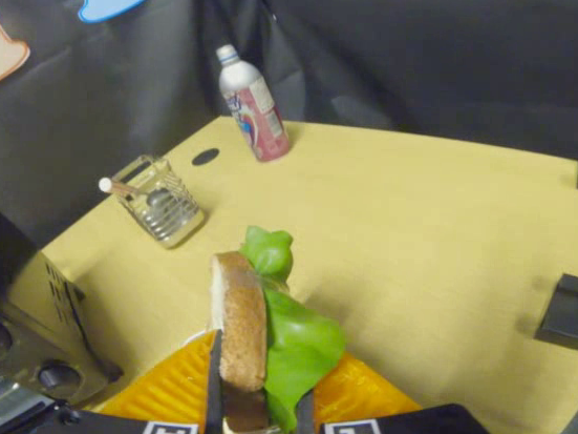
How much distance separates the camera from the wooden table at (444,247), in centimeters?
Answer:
28.3 cm
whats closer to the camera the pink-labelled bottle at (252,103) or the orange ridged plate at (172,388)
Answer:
the orange ridged plate
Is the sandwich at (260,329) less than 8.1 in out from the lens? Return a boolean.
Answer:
true
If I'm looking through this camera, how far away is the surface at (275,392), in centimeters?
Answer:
10.0 cm
